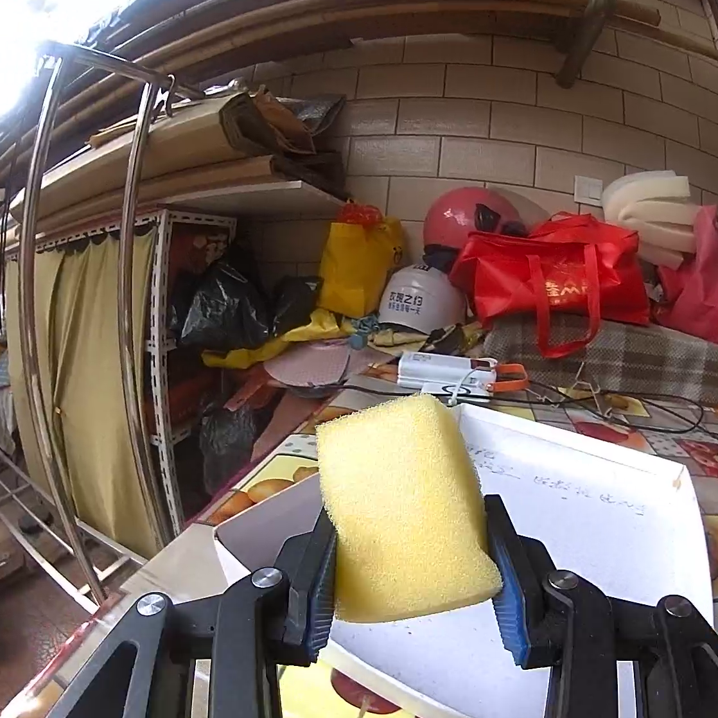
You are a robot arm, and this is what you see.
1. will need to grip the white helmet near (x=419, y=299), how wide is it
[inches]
8 in.
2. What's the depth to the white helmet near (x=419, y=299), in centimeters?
87 cm.
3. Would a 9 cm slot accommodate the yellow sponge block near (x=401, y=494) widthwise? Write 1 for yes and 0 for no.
1
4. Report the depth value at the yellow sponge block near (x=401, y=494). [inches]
4 in.
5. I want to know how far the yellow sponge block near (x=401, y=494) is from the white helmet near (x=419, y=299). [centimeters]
82 cm.
